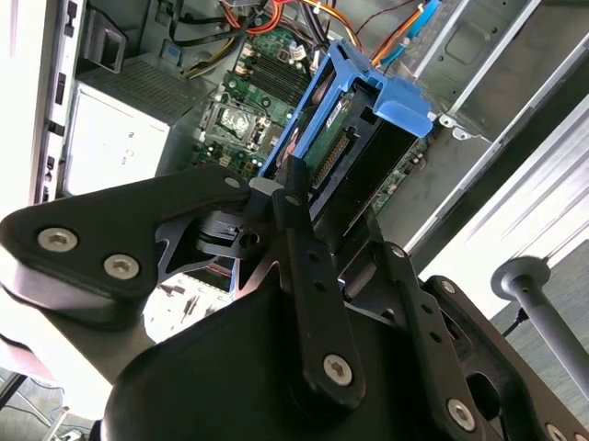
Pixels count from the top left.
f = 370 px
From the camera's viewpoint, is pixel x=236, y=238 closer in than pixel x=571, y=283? yes
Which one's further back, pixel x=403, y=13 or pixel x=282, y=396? pixel x=403, y=13
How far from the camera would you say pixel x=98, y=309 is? 6.5 centimetres
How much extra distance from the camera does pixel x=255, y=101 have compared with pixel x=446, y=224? 11.5 centimetres
